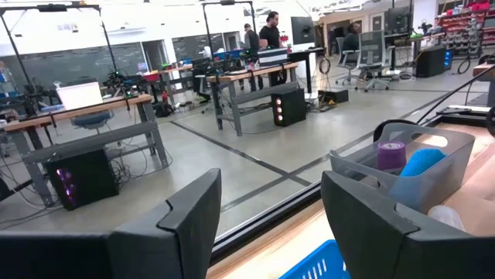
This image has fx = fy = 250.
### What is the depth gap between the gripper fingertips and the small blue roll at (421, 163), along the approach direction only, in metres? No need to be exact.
Along where the gripper points, the separation between its tips and the small blue roll at (421, 163) is 0.22 metres.

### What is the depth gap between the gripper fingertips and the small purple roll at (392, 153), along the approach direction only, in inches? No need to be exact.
Looking down the gripper's axis, the fingertips are behind the small purple roll at (392, 153) by 12 inches.

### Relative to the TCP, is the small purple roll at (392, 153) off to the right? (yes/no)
Yes.

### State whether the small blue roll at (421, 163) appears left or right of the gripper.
Aligning the TCP with the small blue roll at (421, 163) requires a shift to the right.

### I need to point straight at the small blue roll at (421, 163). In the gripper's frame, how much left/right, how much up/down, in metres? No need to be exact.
The in-plane displacement from the gripper axis to the small blue roll at (421, 163) amounts to 0.23 metres to the right and 0.09 metres down.

